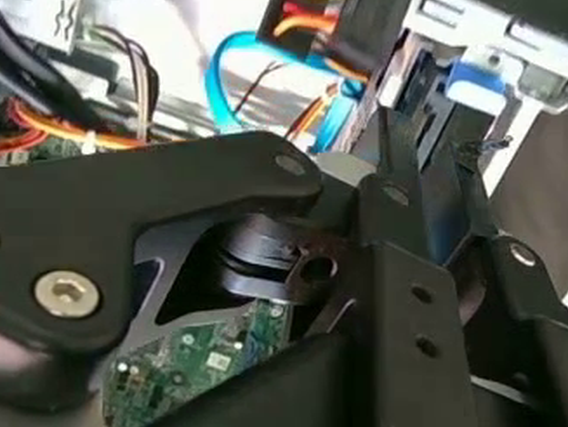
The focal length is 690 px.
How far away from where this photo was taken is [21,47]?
246mm

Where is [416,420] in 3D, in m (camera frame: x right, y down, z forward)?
(0.014, 0.021, 0.069)

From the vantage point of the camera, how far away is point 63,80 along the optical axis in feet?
0.89

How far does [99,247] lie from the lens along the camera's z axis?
0.08m

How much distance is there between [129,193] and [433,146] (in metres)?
0.13

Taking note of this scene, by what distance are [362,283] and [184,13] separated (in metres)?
0.29

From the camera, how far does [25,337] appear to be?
68 mm

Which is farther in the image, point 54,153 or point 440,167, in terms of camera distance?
point 54,153

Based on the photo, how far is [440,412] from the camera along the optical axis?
7.2 centimetres

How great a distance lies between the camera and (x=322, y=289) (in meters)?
0.11

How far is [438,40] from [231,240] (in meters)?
0.11

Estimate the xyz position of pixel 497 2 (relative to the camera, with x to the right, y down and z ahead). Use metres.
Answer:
(0.052, -0.052, 0.163)

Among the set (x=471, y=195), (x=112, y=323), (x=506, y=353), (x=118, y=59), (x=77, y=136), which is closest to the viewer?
(x=112, y=323)

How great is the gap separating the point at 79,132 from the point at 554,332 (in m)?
0.22

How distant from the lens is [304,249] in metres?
0.11

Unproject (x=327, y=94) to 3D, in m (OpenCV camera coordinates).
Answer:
(0.019, -0.050, 0.288)

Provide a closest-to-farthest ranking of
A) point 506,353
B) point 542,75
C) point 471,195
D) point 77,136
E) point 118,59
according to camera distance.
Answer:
point 506,353
point 471,195
point 542,75
point 77,136
point 118,59

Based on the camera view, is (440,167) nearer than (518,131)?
Yes

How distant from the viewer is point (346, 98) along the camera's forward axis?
0.27 meters

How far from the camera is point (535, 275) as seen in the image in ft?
0.38

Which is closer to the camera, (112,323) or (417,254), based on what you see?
(112,323)

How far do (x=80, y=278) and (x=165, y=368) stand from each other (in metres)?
0.39

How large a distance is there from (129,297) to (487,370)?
2.33 inches
